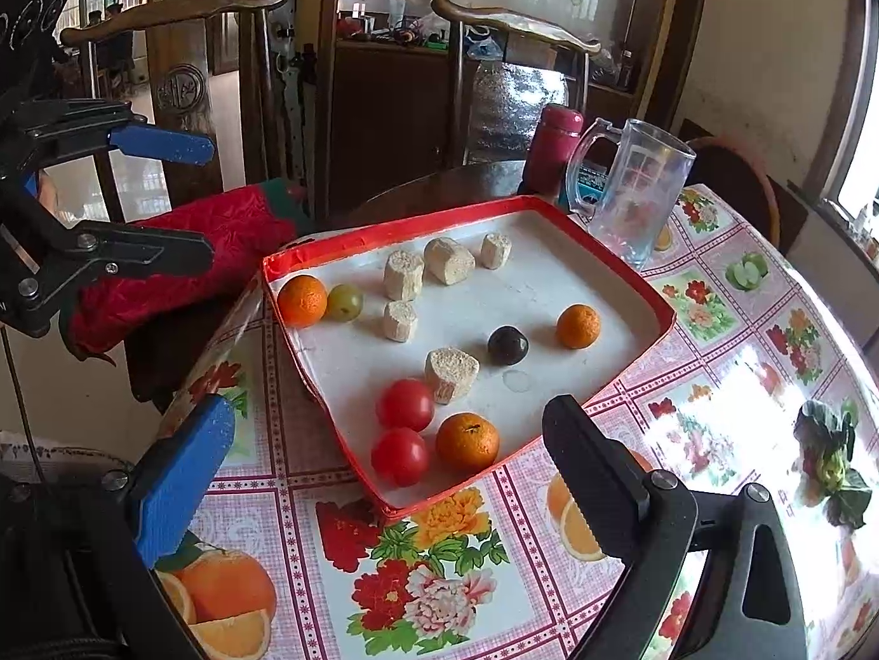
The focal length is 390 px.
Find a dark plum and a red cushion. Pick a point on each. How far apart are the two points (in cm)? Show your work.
Dark plum: pixel (508, 345), depth ≈ 25.2 cm
Red cushion: pixel (241, 225), depth ≈ 68.8 cm
Difference across the image ≈ 38.4 cm
Depth difference = 68.8 − 25.2 = 43.6 cm
Total distance = √(difference across the image² + depth difference²) = √(38.4² + 43.6²) = 58.1 cm
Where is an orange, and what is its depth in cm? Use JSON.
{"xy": [467, 440], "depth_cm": 18.8}
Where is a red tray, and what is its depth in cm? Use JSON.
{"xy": [545, 257], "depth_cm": 36.0}
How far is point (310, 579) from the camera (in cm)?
15.0
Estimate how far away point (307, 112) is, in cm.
118.8
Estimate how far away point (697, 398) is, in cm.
24.4
